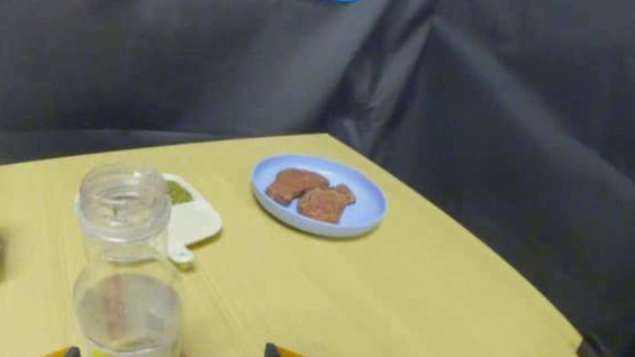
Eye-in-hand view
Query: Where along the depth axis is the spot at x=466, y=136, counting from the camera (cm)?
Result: Maybe 104 centimetres.
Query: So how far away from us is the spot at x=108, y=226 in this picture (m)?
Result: It's 0.12 metres away.
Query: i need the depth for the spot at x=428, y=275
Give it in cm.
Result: It's 44 centimetres away.
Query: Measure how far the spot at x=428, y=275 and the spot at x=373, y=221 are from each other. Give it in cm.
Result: About 11 centimetres.
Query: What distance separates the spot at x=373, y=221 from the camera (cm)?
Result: The spot at x=373, y=221 sits about 48 centimetres away.
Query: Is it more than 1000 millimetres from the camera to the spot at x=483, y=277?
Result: No.
